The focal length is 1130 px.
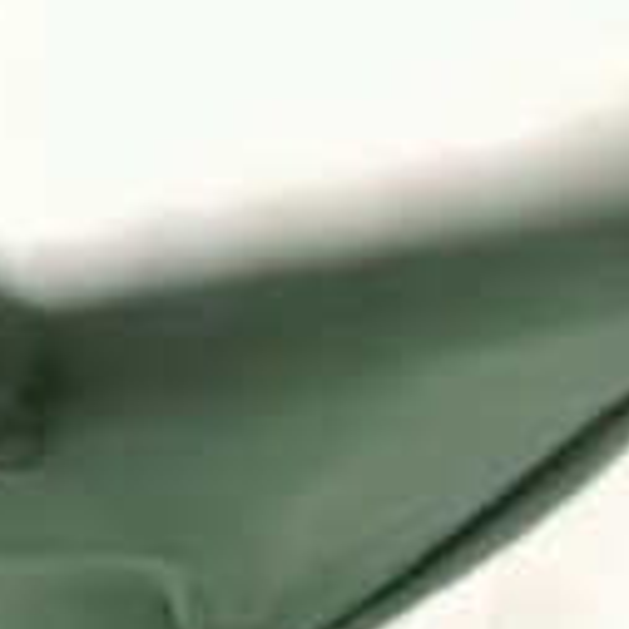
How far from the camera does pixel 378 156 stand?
0.521 meters

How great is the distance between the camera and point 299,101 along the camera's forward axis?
21.77 inches

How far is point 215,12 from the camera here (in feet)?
1.939

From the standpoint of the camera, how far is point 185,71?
0.596 meters

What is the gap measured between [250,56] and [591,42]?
0.579 feet

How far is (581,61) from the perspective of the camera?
0.469m

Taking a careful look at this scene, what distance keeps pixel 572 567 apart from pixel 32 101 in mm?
398

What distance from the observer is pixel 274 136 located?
557mm

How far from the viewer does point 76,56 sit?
2.099 feet

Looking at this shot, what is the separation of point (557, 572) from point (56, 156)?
1.166 feet

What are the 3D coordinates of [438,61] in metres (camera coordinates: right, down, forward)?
(0.052, -0.107, 0.509)

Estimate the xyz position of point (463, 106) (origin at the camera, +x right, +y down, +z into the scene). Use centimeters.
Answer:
(6.2, -8.7, 50.1)

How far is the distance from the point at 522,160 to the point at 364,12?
0.355 feet

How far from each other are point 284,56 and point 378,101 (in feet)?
0.205

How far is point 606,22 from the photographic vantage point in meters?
0.463

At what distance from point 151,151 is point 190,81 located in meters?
0.040

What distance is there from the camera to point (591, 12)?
46.7cm

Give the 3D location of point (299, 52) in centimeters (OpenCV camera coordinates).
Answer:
(-0.8, -12.4, 55.7)
